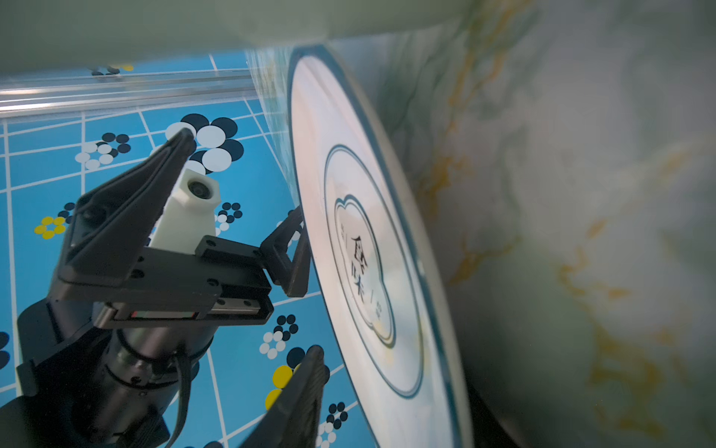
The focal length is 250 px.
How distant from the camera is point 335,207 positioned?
0.434ft

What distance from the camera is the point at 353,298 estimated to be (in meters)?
0.150

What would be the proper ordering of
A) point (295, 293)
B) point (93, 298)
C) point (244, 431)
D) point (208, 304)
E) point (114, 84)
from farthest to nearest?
point (114, 84) > point (244, 431) > point (295, 293) > point (208, 304) > point (93, 298)

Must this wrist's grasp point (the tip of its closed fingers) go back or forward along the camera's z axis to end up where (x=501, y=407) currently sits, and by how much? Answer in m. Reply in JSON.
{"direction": "back", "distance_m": 0.020}

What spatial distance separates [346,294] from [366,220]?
0.261 feet

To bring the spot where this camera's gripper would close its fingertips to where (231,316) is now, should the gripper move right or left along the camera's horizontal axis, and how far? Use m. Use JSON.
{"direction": "left", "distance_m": 0.103}

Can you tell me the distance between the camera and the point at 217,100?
19.04 inches

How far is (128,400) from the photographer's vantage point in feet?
0.558

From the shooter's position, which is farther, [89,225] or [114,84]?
[114,84]

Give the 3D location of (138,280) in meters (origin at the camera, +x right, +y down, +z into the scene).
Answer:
(-0.127, 0.031, 0.135)

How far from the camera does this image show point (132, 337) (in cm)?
16.3

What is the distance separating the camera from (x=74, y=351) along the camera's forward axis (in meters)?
0.177

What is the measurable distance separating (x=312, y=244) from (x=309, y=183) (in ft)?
0.153

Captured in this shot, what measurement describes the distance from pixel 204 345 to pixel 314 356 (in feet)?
0.503

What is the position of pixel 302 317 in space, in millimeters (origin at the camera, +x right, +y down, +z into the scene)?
(-109, 145, 392)

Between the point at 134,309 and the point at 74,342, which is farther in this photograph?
the point at 74,342

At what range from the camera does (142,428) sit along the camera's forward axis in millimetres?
184

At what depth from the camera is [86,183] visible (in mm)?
379

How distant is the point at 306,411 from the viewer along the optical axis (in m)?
0.073

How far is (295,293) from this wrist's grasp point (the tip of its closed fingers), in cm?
13.4

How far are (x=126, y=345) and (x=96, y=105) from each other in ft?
1.514

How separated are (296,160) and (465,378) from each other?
0.142 meters

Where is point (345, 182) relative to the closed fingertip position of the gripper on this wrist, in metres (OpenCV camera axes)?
(-0.012, -0.065, 0.013)

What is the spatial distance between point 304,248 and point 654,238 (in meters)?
0.205

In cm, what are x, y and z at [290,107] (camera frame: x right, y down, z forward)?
(-4.4, -5.6, 13.4)

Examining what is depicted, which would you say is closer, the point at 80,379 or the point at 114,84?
the point at 80,379

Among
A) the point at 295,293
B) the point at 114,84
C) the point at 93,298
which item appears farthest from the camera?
the point at 114,84
